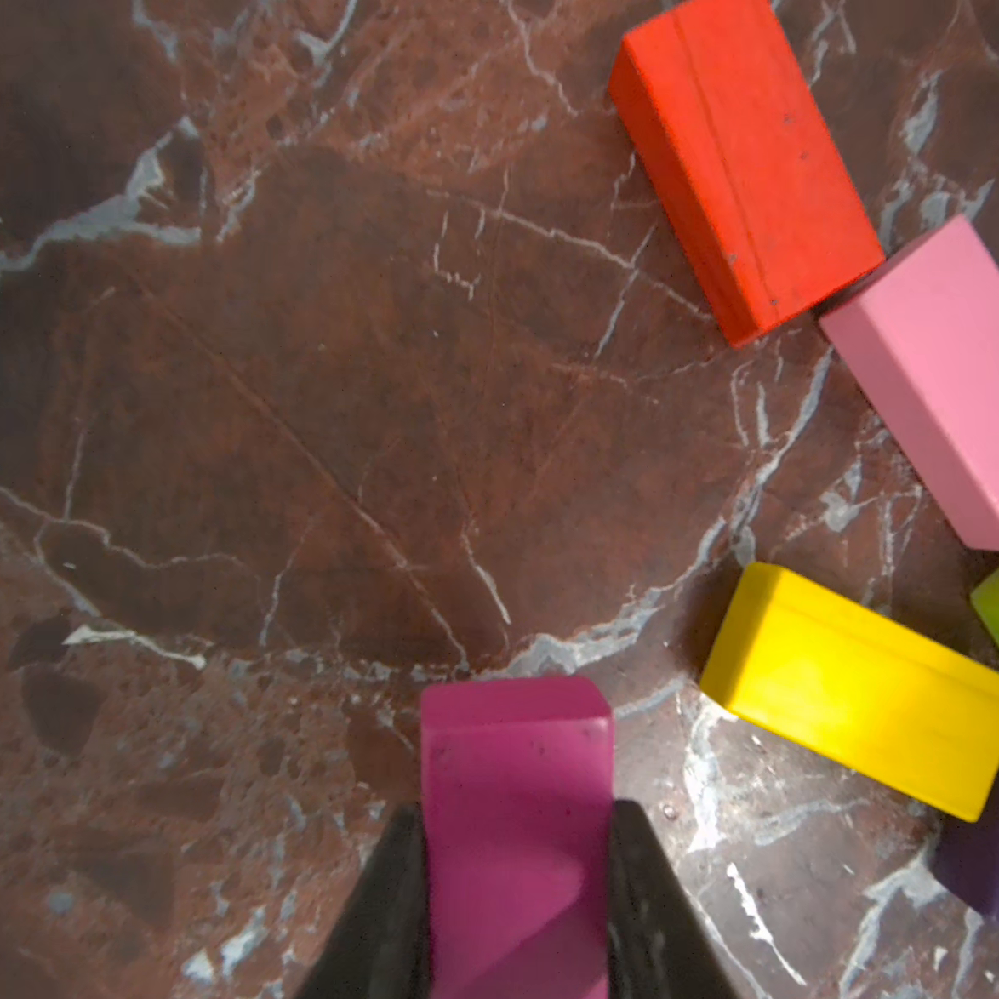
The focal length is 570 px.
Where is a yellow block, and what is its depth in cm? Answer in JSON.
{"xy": [815, 668], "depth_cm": 11.4}
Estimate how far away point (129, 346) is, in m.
0.115
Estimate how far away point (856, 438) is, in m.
0.129
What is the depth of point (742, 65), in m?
0.111
